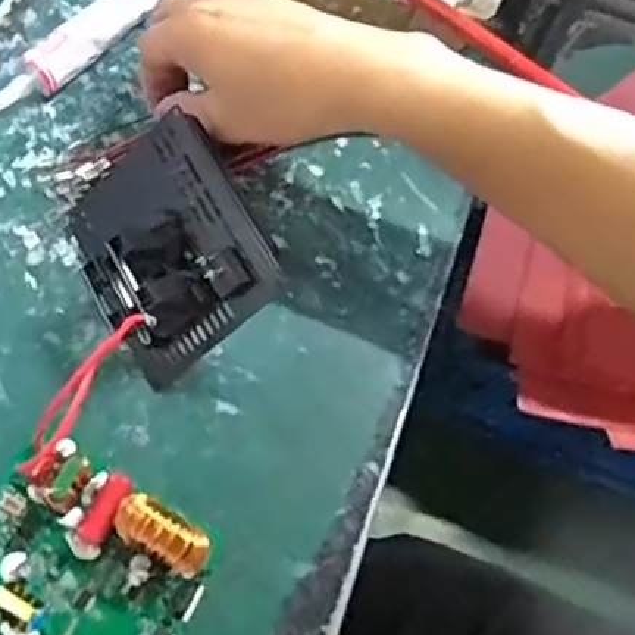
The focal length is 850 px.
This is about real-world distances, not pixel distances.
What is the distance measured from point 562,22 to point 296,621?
43.3 centimetres

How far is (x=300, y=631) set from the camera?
14.62 inches

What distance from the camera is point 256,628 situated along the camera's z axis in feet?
1.207

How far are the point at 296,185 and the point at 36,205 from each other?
5.27 inches

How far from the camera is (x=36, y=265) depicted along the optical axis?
40.6 centimetres

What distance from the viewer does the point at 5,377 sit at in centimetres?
38.7

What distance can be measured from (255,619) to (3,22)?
0.337 m

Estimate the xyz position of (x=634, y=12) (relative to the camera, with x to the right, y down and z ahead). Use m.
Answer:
(0.209, -0.203, 0.561)

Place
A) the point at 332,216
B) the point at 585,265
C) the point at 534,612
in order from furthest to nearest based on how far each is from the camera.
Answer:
the point at 534,612, the point at 332,216, the point at 585,265

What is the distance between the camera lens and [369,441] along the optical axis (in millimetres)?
403

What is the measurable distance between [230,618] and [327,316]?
137mm

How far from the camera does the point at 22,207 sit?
415mm

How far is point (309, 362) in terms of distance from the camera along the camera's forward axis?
16.14 inches

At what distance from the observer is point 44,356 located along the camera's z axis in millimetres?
392

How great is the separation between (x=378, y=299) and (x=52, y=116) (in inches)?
7.75

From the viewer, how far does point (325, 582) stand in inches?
14.89

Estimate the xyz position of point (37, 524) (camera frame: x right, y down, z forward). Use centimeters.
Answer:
(-11.7, 8.4, 36.3)

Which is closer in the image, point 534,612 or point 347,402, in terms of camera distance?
point 347,402

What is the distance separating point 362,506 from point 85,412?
0.128m

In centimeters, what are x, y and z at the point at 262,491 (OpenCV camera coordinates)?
(-2.5, 7.4, 38.8)

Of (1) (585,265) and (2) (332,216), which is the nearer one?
(1) (585,265)

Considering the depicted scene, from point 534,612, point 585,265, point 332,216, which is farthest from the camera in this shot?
point 534,612
